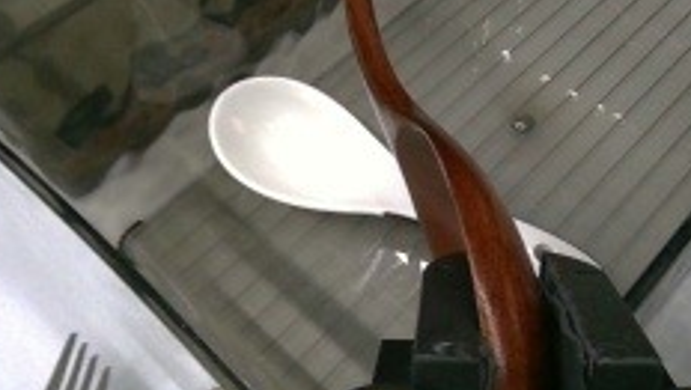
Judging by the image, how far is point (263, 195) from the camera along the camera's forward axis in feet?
0.760

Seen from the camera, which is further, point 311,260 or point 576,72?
point 576,72

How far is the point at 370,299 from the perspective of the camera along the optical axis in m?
0.203

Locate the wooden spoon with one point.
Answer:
[439, 180]

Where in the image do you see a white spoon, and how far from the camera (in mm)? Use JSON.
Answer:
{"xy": [290, 147], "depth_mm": 219}

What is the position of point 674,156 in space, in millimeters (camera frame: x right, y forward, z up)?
(113, 211, 14)

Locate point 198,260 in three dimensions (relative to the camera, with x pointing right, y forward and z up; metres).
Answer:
(-0.048, 0.223, -0.022)

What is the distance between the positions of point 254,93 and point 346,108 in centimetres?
3.9

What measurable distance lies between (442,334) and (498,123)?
0.167 meters

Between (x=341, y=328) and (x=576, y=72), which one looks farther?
(x=576, y=72)

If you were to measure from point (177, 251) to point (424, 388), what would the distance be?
16.7cm

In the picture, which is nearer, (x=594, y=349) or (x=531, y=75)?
(x=594, y=349)

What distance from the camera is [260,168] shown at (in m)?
0.215

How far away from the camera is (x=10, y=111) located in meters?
0.183

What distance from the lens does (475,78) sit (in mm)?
245

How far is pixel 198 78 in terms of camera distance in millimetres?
223

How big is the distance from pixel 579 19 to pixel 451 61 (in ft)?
0.179

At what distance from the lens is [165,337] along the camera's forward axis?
209 millimetres

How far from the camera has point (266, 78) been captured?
0.226 meters
